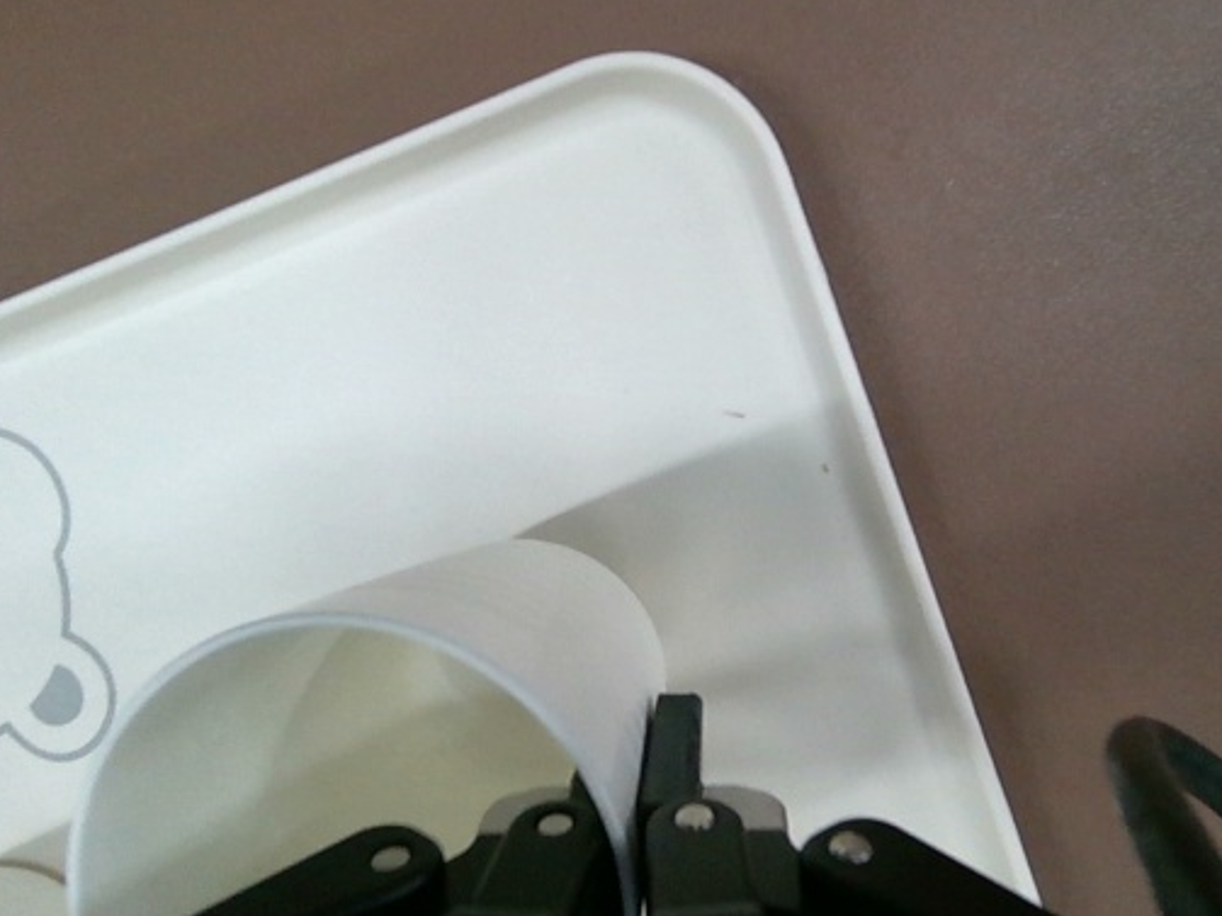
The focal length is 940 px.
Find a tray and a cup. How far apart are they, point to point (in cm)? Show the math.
Tray: at (542, 314), depth ≈ 20.4 cm
Cup: at (445, 688), depth ≈ 20.3 cm
Offset across the image ≈ 8.4 cm
Depth offset = 20.4 − 20.3 = 0.1 cm
Straight-line distance = √(offset across the image² + depth offset²) = √(8.4² + 0.1²) = 8.4 cm
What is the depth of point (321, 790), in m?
0.172
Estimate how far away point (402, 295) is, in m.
0.209
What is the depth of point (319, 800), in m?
0.170
